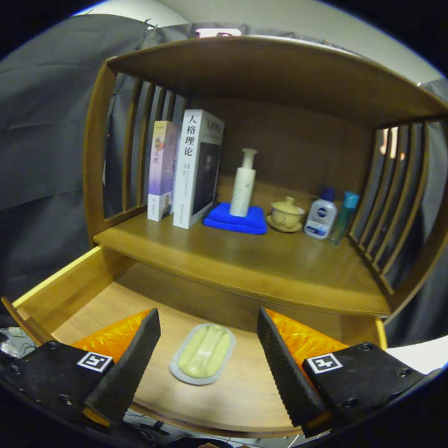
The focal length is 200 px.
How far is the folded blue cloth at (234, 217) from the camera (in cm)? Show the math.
True span ≈ 12.3 cm
Opposite edges: (208, 214), (265, 221)
Span in the image = sqrt((265 - 208)^2 + (221 - 214)^2) = 57 px
Distance = focal length * true span / span in the image = 200 * 12.3 / 57 = 43.2 cm
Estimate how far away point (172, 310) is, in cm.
32.6
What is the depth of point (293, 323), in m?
0.111
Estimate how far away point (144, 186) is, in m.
0.430
